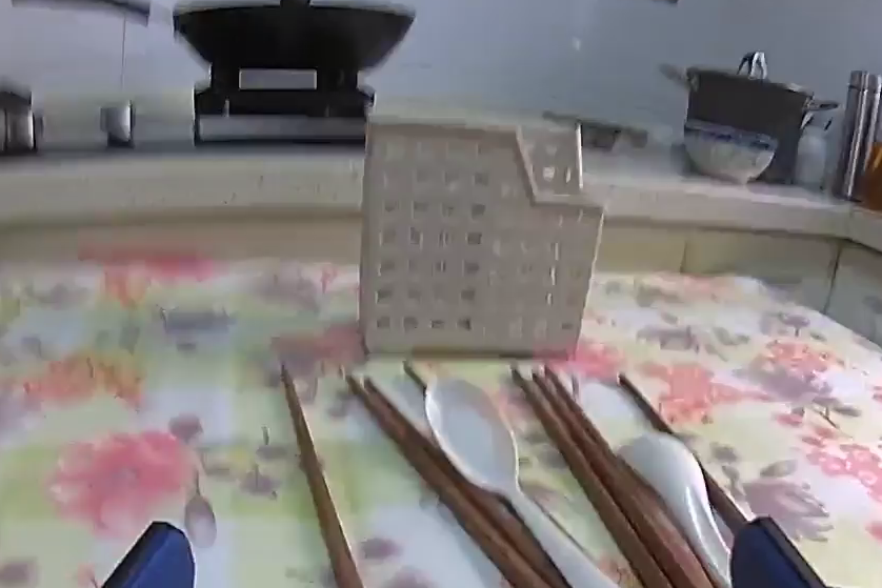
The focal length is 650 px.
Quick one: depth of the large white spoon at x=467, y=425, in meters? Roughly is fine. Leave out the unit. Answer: 0.30
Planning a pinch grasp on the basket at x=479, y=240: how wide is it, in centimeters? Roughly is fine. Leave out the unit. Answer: 14
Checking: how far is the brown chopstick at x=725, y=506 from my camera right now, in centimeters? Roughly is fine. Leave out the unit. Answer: 28
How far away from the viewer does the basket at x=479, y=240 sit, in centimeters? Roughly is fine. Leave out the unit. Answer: 38
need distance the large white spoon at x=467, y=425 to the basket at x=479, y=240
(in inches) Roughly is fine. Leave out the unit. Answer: 5
